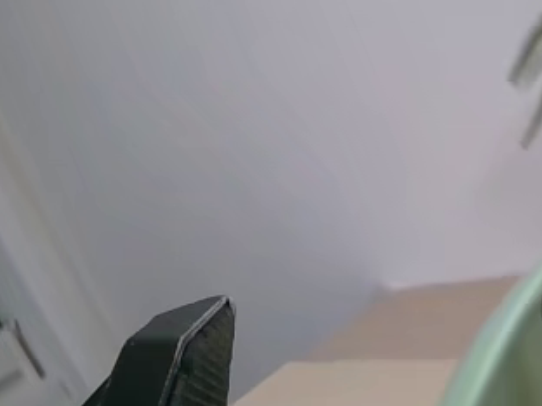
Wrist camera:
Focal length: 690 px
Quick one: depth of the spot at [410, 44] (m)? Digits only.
0.793

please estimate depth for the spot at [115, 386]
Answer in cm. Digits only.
7.1

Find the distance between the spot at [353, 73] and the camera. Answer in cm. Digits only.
85.8

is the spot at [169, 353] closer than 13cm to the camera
Yep

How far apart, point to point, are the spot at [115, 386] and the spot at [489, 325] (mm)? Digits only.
52

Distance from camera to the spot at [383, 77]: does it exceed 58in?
Nope

